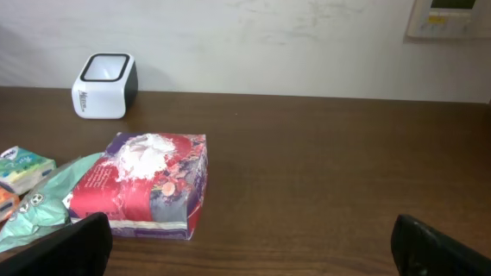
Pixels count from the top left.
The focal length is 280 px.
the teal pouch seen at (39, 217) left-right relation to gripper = left
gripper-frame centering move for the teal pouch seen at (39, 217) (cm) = 20.0 left / 11.7 down
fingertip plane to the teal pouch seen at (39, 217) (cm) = 13.1
